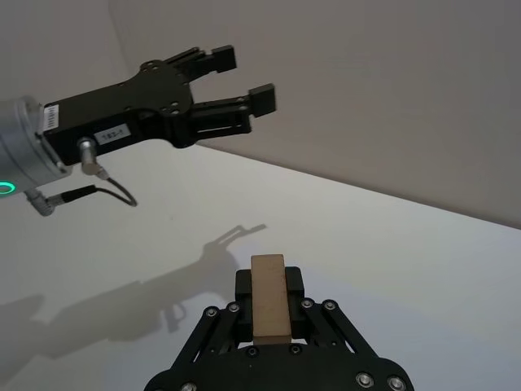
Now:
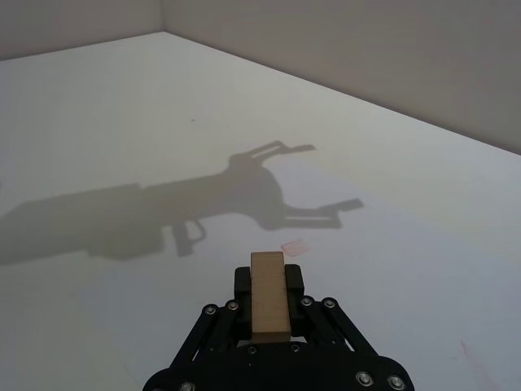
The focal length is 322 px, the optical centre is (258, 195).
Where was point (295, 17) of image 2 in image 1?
hidden
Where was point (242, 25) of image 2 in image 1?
hidden
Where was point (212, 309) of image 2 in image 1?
on the gripper
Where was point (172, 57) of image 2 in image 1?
[156, 158]
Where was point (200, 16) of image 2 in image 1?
hidden
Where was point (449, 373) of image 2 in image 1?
out of view
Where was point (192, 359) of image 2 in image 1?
on the gripper
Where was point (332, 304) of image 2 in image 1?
on the gripper
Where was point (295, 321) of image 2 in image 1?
on the gripper
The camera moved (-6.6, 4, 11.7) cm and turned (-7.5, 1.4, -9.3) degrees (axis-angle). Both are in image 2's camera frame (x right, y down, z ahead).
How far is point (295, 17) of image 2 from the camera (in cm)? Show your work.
In image 1: hidden, so can't triangulate
Depth by eye: about 48.9 cm
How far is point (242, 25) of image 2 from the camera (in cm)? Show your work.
In image 1: hidden, so can't triangulate
Depth by eye: about 57.2 cm
